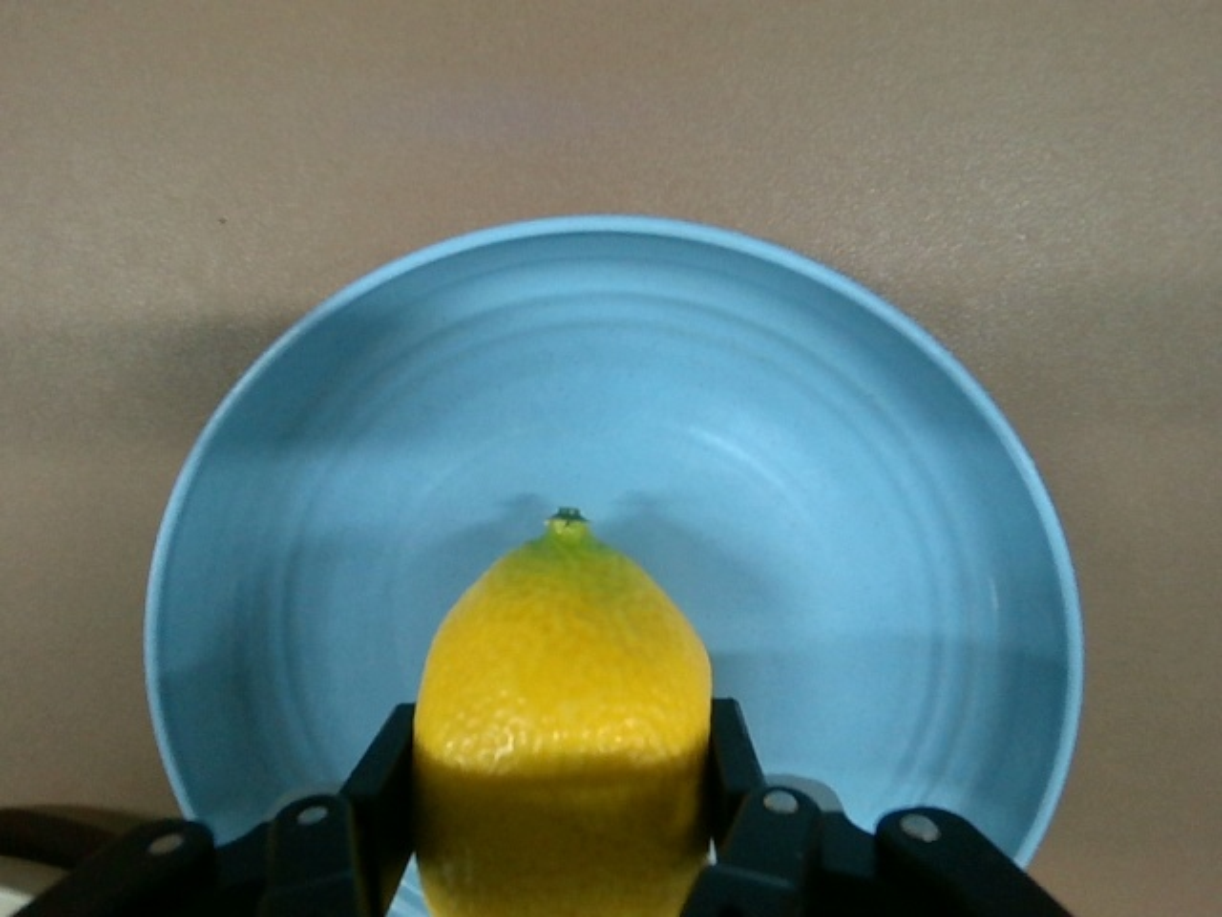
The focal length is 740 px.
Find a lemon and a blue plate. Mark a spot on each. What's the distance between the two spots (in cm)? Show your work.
Lemon: at (558, 755), depth ≈ 11.8 cm
Blue plate: at (749, 421), depth ≈ 16.3 cm
Difference in the image plane ≈ 6.8 cm
Depth difference = 16.3 - 11.8 = 4.5 cm
Straight-line distance = sqrt(difference in the image plane^2 + depth difference^2) = sqrt(6.8^2 + 4.5^2) = 8.2 cm
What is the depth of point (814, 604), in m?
0.171
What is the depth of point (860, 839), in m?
0.112
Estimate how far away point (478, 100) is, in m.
0.160
